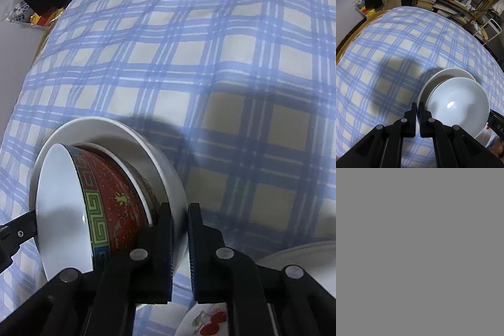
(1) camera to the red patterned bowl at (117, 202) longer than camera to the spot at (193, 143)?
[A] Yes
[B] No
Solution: [B] No
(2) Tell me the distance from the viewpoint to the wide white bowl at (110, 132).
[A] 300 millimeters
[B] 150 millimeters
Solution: [B] 150 millimeters
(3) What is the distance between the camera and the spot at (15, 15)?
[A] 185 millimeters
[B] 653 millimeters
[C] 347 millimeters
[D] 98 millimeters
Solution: [B] 653 millimeters
